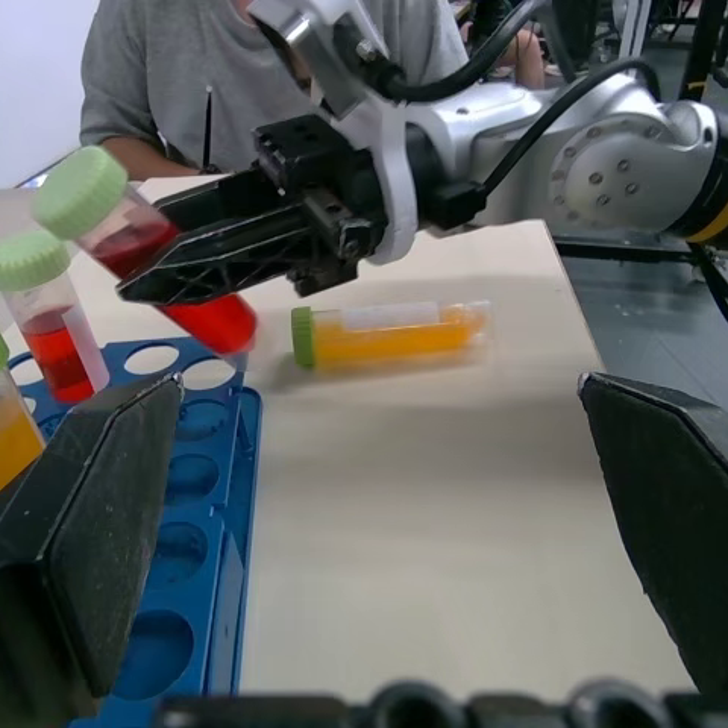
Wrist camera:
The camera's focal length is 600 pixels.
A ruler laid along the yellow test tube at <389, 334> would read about 0.113 meters.
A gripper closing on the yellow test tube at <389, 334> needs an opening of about 0.037 meters.
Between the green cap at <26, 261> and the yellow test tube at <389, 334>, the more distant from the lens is the yellow test tube.
